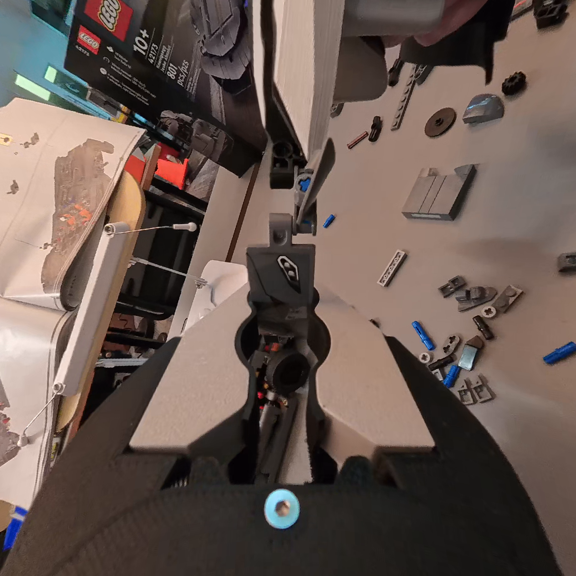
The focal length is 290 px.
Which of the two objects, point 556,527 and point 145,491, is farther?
point 556,527

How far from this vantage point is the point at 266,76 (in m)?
0.114

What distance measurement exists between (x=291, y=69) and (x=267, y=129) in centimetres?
2.1

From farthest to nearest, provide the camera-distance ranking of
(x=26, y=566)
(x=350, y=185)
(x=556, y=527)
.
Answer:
1. (x=350, y=185)
2. (x=556, y=527)
3. (x=26, y=566)

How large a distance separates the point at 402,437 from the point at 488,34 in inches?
7.29

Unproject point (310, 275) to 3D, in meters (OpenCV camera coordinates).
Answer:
(0.008, -0.004, 0.107)

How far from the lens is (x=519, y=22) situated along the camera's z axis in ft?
0.760

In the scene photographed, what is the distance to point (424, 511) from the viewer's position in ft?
0.152

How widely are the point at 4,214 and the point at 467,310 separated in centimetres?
49.6

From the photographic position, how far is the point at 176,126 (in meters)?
0.442

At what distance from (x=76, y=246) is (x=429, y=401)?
37.8 cm

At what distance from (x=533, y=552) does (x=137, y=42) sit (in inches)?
20.16

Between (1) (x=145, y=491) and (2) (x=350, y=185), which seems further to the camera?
(2) (x=350, y=185)

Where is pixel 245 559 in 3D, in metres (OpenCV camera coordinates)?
(-0.006, 0.041, 0.040)

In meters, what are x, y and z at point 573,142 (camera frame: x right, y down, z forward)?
(0.172, -0.087, 0.183)

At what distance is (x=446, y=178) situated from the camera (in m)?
0.229

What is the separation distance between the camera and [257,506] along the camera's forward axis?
0.153 feet

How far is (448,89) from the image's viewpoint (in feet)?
0.855

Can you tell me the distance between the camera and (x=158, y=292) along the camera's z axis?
125.1cm

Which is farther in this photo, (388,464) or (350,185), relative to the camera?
(350,185)

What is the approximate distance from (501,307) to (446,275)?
0.043m

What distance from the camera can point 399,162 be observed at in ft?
0.907

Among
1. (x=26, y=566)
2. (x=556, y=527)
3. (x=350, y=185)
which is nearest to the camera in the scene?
(x=26, y=566)
